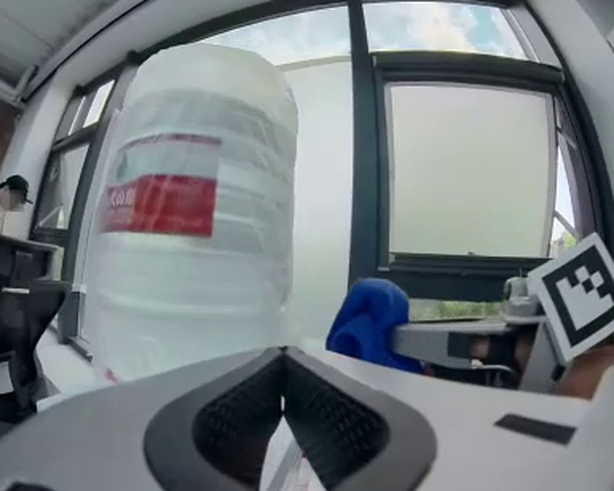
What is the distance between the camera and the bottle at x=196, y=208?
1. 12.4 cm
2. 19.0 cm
2. 19.0 cm
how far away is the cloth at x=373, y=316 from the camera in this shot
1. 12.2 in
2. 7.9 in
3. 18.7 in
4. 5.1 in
2. 7.9 in
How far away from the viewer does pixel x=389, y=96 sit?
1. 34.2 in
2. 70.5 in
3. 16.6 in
1. 34.2 in
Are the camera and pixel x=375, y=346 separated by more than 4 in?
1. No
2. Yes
2. Yes
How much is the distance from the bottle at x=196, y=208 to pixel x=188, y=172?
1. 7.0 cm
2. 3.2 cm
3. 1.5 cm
2. 3.2 cm
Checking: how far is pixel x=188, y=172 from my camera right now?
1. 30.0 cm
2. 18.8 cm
2. 18.8 cm
